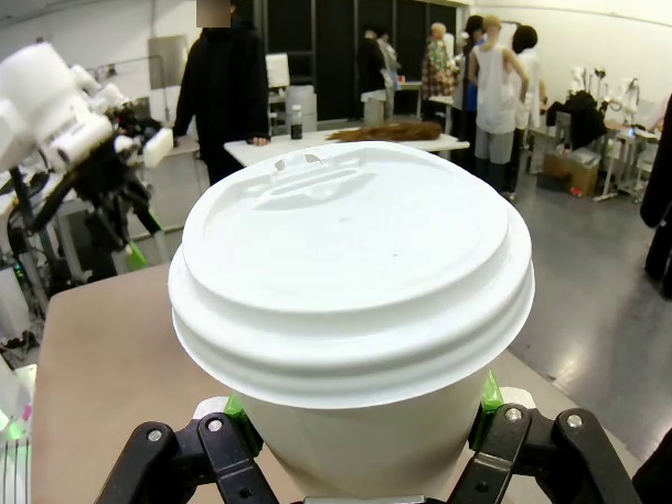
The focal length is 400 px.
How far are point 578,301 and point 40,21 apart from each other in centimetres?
733.5

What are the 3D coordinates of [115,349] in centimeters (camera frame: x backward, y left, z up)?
(-66.1, 41.4, -18.0)

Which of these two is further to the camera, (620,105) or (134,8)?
(134,8)

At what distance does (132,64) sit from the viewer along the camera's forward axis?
16.860 feet

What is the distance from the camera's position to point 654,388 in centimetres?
149.6

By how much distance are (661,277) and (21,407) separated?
140.02 inches

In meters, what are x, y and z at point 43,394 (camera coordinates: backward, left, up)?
(-0.543, 0.517, -0.248)

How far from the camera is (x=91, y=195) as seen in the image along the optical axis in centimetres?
44.9

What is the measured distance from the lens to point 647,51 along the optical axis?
344.0cm

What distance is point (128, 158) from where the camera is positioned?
463mm

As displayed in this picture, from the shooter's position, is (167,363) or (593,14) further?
(593,14)

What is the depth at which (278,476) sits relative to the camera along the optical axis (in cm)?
45.5

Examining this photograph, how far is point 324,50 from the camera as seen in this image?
629.9 centimetres

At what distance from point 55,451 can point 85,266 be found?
76.76 inches

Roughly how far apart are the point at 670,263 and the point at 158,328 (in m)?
3.017

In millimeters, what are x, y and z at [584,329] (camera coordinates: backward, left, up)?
(-1946, -1404, -433)

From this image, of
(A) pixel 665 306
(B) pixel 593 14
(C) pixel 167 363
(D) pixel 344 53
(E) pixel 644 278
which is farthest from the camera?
(D) pixel 344 53

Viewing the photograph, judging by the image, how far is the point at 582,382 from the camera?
1616 millimetres

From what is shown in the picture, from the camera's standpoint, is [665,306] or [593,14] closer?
[665,306]

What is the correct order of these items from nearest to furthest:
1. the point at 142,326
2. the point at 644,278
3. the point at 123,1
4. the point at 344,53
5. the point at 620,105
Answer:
1. the point at 142,326
2. the point at 644,278
3. the point at 620,105
4. the point at 123,1
5. the point at 344,53

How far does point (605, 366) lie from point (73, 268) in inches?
113.03

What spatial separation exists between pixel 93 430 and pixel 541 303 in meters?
2.326

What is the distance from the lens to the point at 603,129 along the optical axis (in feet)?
11.235
